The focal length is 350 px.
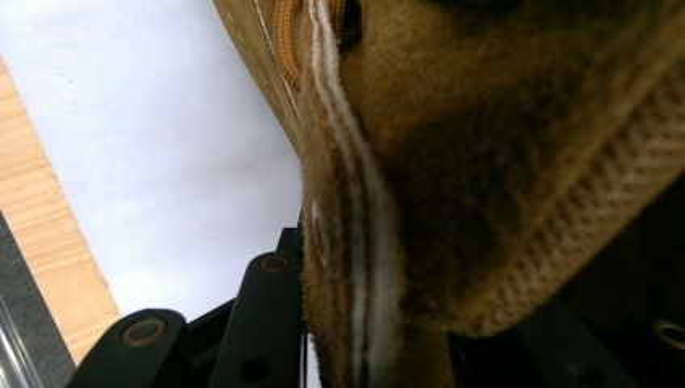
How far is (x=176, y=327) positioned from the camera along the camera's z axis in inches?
2.76

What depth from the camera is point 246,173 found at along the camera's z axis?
17.7cm

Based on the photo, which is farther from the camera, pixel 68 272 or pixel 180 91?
pixel 68 272

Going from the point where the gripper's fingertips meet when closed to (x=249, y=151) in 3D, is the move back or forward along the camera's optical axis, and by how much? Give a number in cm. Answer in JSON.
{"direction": "forward", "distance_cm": 6.2}

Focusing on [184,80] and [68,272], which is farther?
[68,272]

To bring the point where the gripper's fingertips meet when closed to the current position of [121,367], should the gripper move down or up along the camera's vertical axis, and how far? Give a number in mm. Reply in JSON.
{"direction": "down", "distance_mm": 22}

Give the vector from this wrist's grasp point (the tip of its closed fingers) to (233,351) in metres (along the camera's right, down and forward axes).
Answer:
(-0.028, 0.020, -0.053)

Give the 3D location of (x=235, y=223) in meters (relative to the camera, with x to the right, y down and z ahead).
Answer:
(-0.055, 0.015, 0.180)

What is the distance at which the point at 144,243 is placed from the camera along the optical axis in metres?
0.18

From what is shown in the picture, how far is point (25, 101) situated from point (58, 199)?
5.2 centimetres

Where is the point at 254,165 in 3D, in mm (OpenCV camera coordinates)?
(-44, -14, 176)

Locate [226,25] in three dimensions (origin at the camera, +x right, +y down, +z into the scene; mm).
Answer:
(-53, -78, 160)

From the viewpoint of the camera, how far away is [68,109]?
17.0 cm

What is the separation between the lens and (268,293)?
76 mm

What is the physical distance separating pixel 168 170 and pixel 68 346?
127 mm

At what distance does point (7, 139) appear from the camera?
185 millimetres

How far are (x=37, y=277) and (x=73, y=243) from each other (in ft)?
0.10

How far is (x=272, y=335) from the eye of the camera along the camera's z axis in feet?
0.21

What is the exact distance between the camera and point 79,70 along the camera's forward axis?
16.8 centimetres

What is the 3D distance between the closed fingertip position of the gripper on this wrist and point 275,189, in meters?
0.08

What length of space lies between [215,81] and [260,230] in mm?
77

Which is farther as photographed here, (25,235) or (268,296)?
(25,235)

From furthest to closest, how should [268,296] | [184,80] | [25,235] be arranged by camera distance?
[25,235]
[184,80]
[268,296]

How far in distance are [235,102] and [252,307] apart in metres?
0.13

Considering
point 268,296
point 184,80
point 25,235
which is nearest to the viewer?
point 268,296

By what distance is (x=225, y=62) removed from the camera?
0.17 metres

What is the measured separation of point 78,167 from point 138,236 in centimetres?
4.5
